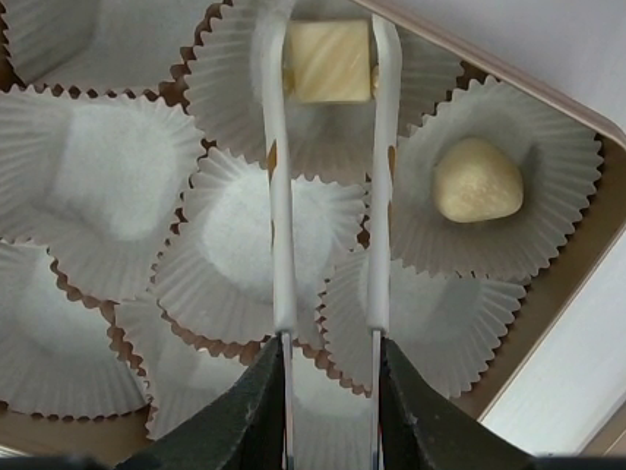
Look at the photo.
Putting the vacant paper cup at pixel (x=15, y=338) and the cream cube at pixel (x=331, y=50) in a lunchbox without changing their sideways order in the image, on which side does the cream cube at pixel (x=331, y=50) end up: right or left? right
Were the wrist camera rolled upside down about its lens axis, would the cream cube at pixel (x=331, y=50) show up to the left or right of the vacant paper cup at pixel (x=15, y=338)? left
